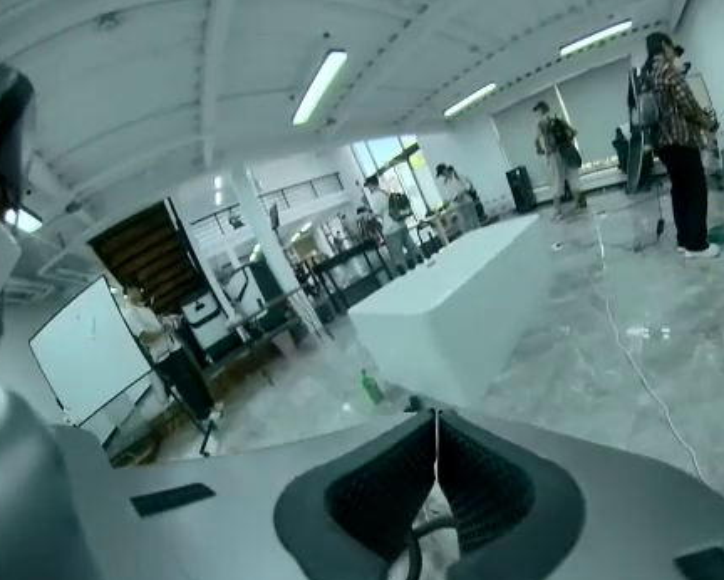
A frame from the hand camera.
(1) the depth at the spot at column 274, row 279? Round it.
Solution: Roughly 4.02 m.
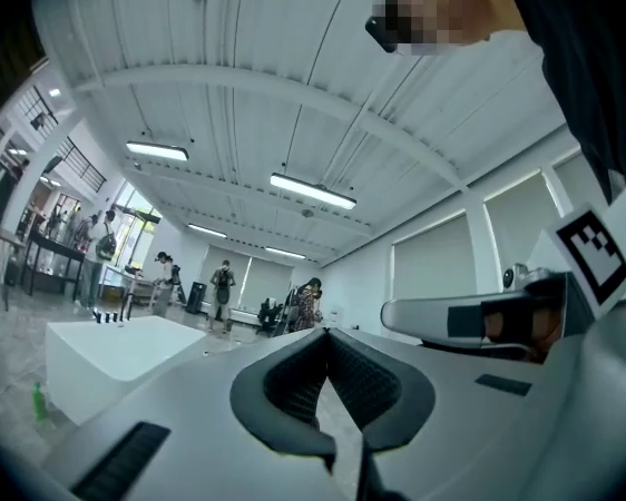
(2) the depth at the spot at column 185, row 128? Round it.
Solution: Roughly 1.69 m.
